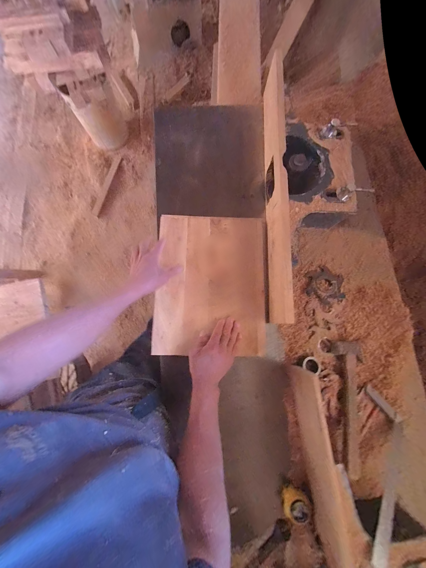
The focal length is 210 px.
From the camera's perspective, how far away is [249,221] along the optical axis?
1.976ft

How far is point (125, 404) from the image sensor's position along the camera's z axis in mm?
425

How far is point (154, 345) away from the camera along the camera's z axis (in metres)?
0.52

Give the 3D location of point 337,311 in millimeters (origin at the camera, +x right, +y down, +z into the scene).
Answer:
(343, 75, 563)

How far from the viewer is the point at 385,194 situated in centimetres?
82.1

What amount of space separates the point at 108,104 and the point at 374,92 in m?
1.44

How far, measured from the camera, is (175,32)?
1547mm

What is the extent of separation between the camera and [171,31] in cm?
154.9

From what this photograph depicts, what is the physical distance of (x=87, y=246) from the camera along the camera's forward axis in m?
1.42

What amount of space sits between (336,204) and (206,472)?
0.61 m

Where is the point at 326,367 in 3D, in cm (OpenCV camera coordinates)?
(29.5, 21.6, 53.2)

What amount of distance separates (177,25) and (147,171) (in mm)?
1067

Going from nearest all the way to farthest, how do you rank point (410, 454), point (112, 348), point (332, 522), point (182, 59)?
point (332, 522), point (410, 454), point (112, 348), point (182, 59)

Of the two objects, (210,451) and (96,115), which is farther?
(96,115)

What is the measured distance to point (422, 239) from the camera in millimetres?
855

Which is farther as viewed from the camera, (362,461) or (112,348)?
(112,348)

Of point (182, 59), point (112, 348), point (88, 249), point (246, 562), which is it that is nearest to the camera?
point (246, 562)

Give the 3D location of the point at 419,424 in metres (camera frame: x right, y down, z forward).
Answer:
(0.505, 0.345, 0.502)

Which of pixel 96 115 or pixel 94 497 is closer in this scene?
pixel 94 497

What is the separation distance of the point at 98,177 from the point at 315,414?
72.80 inches

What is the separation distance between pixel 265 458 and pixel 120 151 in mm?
1951

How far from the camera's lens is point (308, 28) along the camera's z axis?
1378 millimetres

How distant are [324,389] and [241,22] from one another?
128.2 cm
